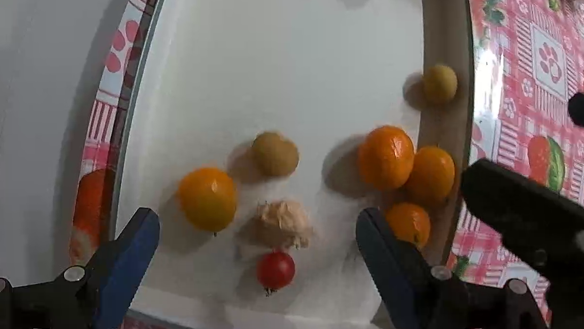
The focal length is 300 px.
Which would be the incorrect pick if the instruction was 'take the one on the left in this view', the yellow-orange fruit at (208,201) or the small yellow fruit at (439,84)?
The small yellow fruit
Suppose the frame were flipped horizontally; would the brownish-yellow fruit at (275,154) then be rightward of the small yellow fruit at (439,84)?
Yes
